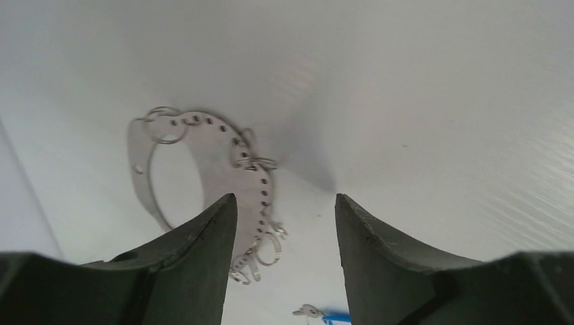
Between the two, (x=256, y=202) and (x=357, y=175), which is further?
(x=256, y=202)

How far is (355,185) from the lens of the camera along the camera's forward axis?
0.148 metres

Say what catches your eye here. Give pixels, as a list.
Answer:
- keyring (204, 145)
- blue-headed key (325, 319)

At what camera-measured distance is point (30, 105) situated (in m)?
0.230

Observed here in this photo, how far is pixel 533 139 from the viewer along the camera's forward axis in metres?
0.102

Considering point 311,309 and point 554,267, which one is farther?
point 311,309

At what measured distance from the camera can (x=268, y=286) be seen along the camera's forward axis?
0.826 feet

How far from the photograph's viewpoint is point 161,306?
62 millimetres

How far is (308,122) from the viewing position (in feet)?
0.447

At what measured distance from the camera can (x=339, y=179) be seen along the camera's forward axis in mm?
149

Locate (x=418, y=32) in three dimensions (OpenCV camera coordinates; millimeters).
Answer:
(44, -44, 97)

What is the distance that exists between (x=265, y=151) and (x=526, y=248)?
13.1 centimetres

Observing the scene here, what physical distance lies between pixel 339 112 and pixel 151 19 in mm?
99

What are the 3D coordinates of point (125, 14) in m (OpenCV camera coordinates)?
(-0.080, -0.073, 0.141)

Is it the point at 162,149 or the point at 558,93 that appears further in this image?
the point at 162,149

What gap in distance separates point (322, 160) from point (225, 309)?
0.265m

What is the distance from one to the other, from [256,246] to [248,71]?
13.5cm

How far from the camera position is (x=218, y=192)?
0.198 m
